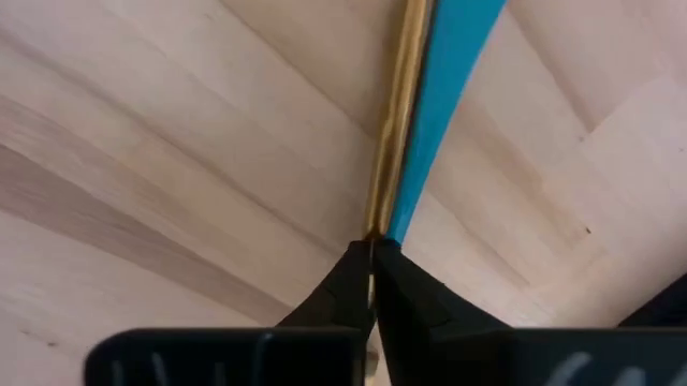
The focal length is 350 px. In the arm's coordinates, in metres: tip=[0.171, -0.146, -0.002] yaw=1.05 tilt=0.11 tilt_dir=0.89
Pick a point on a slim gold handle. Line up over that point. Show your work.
Slim gold handle: pixel (375, 219)
Going straight down, the gripper lands at: (369, 239)
Gap right in the image ≈ 0.001 m
Gap up in the image ≈ 0.009 m
Image right, in the arm's axes = (cos(yaw), sin(yaw)) = (cos(1.05), sin(1.05)) = (0.498, 0.867)
Image up, in the arm's axes = (-sin(yaw), cos(yaw)) = (-0.867, 0.498)
Move = gap right × image right + gap up × image up = 0.001 × (0.498, 0.867) + 0.009 × (-0.867, 0.498) = (-0.007, 0.005) m
New position = tip + move = (0.171, -0.146) + (-0.007, 0.005) = (0.164, -0.141) m
Distance to move = √((-0.007)² + 0.005²) = 0.009 m
Already lined up (within 0.02 m)? 0.009 < 0.02, so yes
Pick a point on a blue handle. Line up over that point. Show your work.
Blue handle: pixel (422, 171)
Going straight down, the gripper lands at: (369, 239)
Gap right in the image ≈ 0.016 m
Gap up in the image ≈ 0.025 m
Image right, in the arm's axes = (cos(yaw), sin(yaw)) = (cos(1.05), sin(1.05)) = (0.498, 0.867)
Image up, in the arm's axes = (-sin(yaw), cos(yaw)) = (-0.867, 0.498)
Move = gap right × image right + gap up × image up = 0.016 × (0.498, 0.867) + 0.025 × (-0.867, 0.498) = (-0.014, 0.026) m
New position = tip + move = (0.171, -0.146) + (-0.014, 0.026) = (0.157, -0.120) m
Distance to move = √((-0.014)² + 0.026²) = 0.030 m
Already lined up (within 0.02 m)? 0.030 ≥ 0.02, so no
